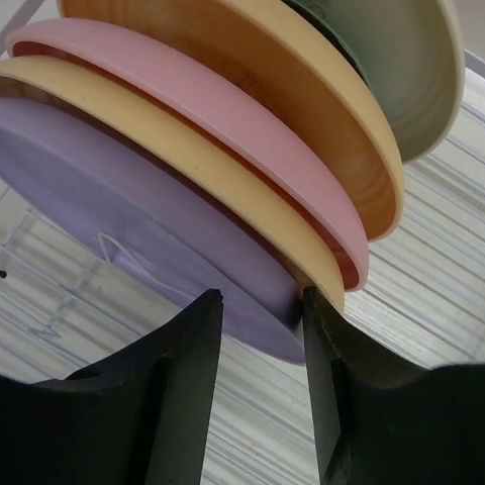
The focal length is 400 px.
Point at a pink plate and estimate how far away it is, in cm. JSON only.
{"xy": [151, 66], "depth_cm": 11.3}
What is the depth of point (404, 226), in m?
0.325
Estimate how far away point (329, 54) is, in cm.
13.3
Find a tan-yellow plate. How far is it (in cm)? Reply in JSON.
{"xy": [59, 83], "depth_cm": 11.2}
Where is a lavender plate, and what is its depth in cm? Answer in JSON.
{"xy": [104, 184], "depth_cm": 10.6}
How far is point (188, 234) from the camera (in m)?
0.111
